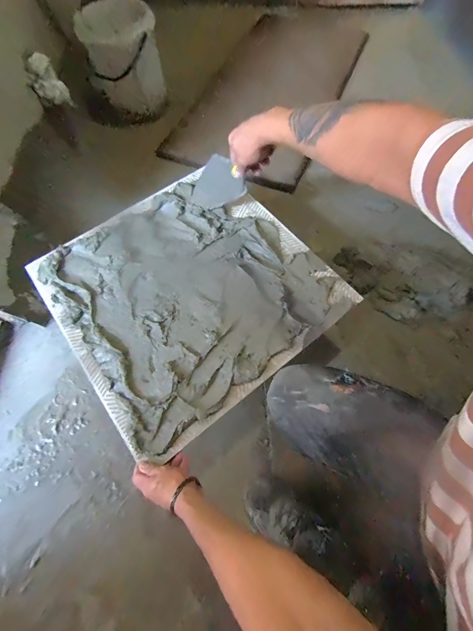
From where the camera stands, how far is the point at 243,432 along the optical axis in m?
0.736

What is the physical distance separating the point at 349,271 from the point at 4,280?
1005 millimetres

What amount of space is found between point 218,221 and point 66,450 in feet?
2.417

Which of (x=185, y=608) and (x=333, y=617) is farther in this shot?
(x=185, y=608)

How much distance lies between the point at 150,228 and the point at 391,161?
0.571 meters

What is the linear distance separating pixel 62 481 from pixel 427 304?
1.111 metres

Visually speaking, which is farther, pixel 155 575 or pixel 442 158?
pixel 155 575

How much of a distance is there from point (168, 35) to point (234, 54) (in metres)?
0.312

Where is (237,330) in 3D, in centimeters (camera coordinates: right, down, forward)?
(0.2, 3.4, 61.5)

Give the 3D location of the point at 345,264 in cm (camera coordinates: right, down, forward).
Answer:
(34.5, -16.1, 86.9)

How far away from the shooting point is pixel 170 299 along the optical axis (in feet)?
2.125

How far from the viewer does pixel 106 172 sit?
3.438 ft

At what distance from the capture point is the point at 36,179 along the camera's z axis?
885 millimetres

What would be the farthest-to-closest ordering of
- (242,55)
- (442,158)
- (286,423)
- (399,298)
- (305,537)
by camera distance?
(242,55), (399,298), (305,537), (286,423), (442,158)

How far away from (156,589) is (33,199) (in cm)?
111.0

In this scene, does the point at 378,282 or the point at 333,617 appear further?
the point at 378,282

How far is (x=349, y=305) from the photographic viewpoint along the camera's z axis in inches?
25.45

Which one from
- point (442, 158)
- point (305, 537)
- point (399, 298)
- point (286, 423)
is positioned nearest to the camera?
point (442, 158)

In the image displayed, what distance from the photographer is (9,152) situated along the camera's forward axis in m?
0.828

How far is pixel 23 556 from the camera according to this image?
2.168 ft

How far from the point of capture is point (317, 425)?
46.2cm

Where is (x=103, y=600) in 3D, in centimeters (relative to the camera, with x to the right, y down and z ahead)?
(-30.1, 64.2, 62.0)

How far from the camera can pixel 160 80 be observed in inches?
45.31
